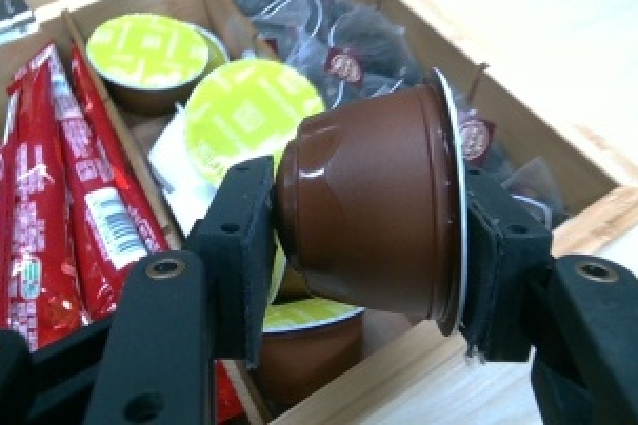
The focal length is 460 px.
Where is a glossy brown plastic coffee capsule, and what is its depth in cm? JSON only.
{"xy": [369, 179], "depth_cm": 8.5}
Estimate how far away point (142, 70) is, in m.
0.20
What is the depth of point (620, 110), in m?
0.27
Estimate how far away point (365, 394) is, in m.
0.12
